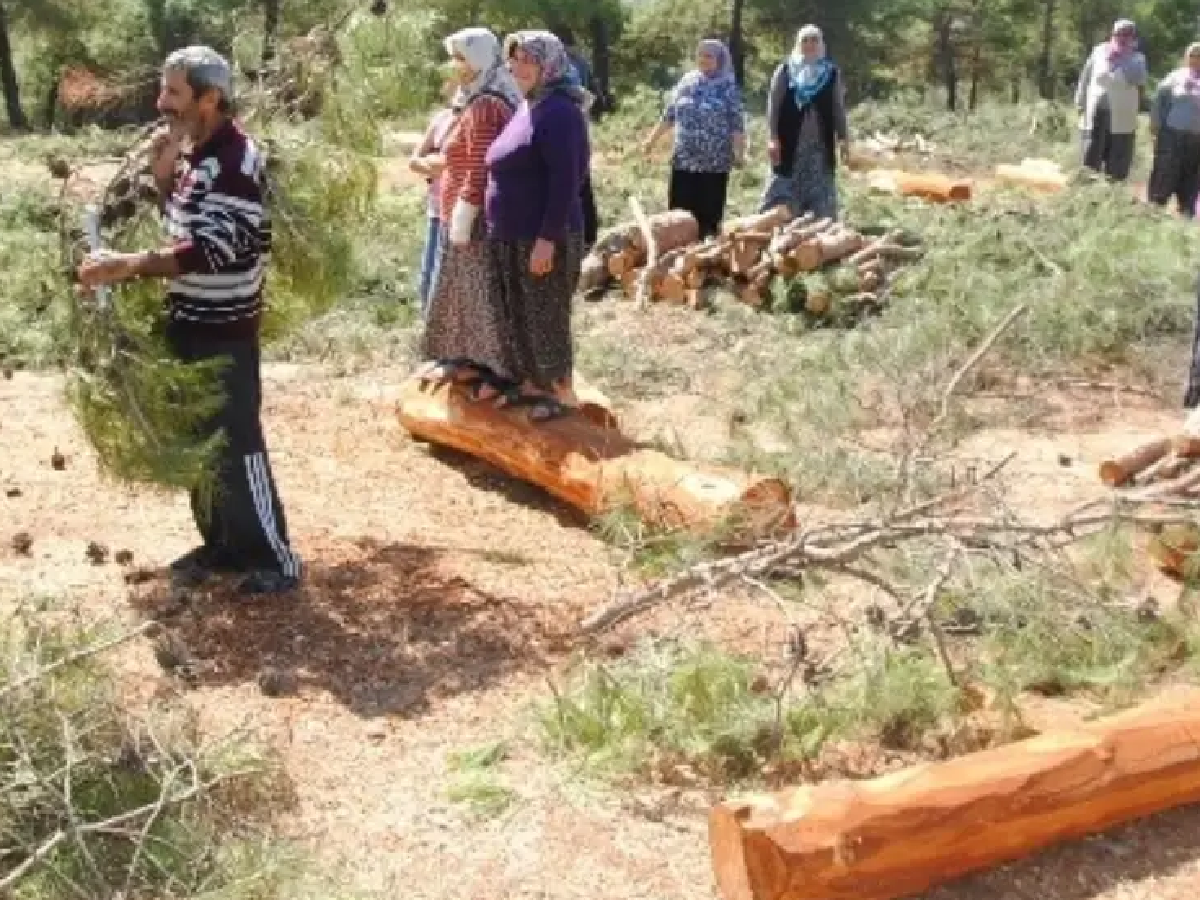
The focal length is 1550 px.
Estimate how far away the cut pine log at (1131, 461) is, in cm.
630.5
